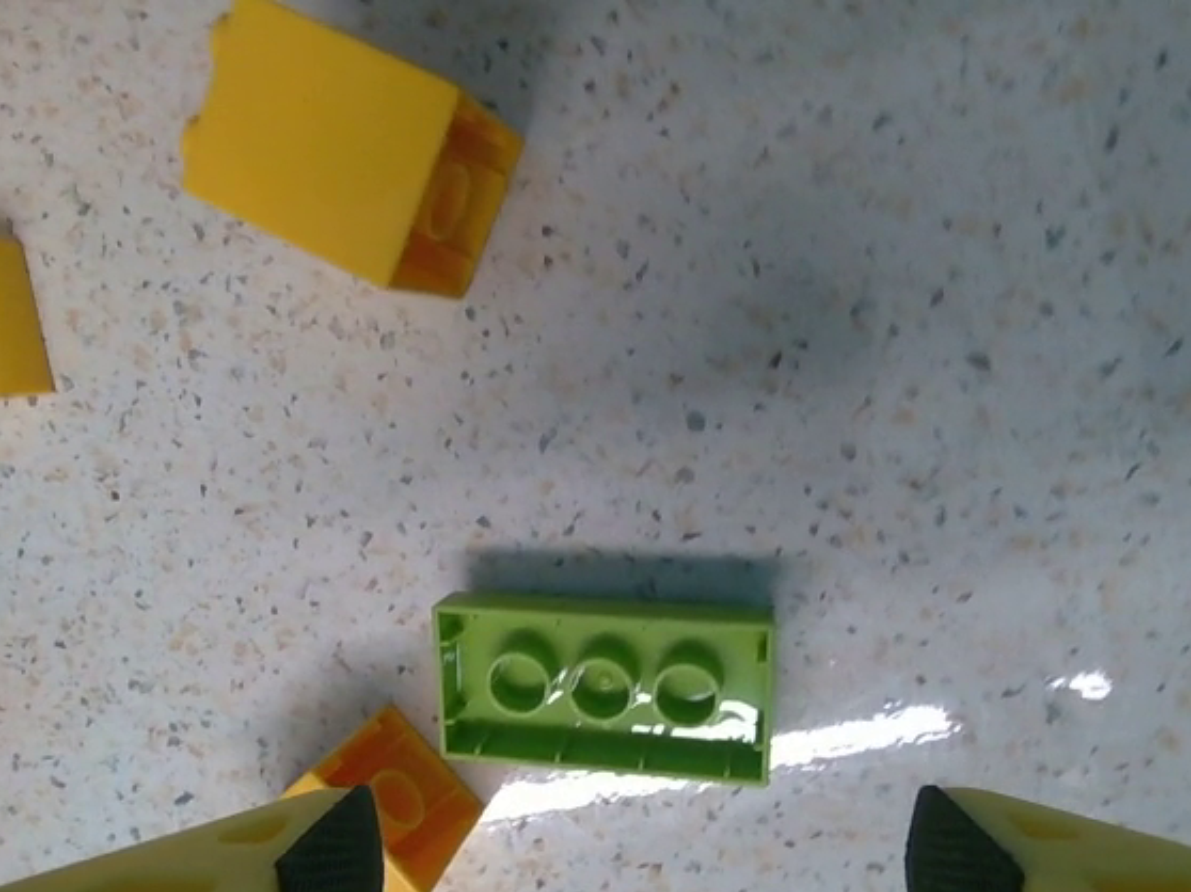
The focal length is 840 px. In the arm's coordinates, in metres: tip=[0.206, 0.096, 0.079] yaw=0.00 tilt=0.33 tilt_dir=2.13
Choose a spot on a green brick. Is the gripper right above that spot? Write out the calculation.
Green brick: pixel (553, 681)
Spot straight below the gripper: (701, 651)
Error right in the image ≈ -0.028 m
Error up in the image ≈ -0.007 m
Image right, in the arm's axes = (cos(yaw), sin(yaw)) = (cos(0.00), sin(0.00)) = (1.000, 0.000)
Image up, in the arm's axes = (-sin(yaw), cos(yaw)) = (0.000, 1.000)
Move = error right × image right + error up × image up = -0.028 × (1.000, 0.000) + (-0.007) × (0.000, 1.000) = (-0.028, -0.007) m
New position = tip + move = (0.206, 0.096) + (-0.028, -0.007) = (0.178, 0.089) m
Distance to move = √((-0.028)² + (-0.007)²) = 0.029 m
Lined up (within 0.02 m)? 0.029 ≥ 0.02, so no
